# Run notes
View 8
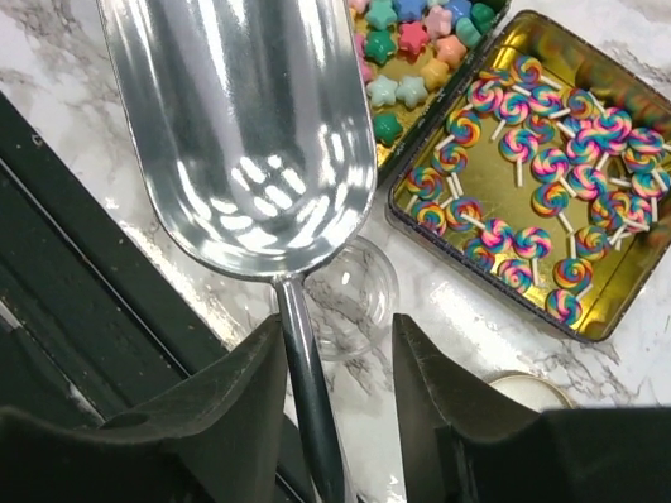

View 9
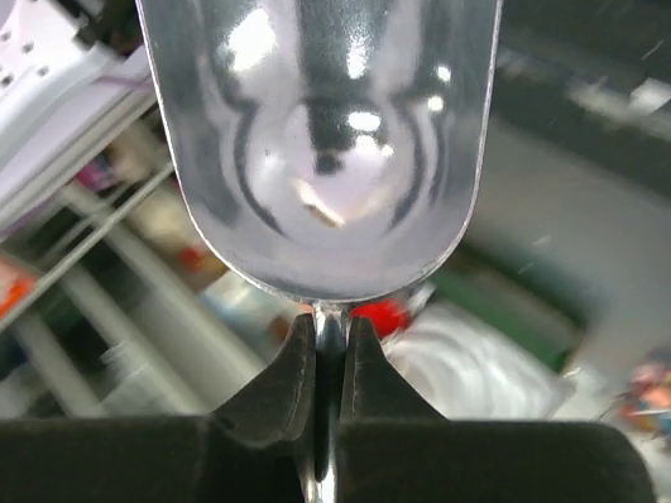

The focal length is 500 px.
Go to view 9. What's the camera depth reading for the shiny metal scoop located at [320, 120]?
~10.6 cm
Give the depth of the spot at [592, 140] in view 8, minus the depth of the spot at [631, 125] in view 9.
8.5 cm
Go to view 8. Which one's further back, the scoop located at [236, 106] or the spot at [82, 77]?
the spot at [82, 77]
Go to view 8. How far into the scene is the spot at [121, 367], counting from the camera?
~36.9 cm
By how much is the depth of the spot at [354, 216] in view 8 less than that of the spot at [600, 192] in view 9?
19.6 cm
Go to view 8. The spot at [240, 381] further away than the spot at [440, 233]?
no
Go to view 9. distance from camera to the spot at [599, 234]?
~37.2 cm
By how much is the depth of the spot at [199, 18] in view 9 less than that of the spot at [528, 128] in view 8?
26.3 cm
